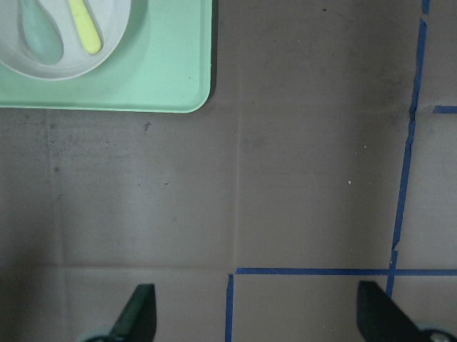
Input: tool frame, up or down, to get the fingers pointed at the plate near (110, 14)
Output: It's up.
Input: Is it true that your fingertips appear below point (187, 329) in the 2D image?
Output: No.
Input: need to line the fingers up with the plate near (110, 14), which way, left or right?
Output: Left!
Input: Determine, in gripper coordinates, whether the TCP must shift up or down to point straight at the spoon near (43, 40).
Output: Shift up.
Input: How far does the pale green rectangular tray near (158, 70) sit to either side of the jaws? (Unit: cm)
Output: Should be 10.6cm to the left.
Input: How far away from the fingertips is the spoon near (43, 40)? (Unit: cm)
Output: 41.1cm from the fingertips.
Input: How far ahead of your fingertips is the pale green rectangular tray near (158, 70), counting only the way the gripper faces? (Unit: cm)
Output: Around 27.7cm forward.
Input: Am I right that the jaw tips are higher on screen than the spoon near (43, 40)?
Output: No.
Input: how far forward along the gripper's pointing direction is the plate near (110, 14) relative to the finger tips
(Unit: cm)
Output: The plate near (110, 14): 26.8cm.
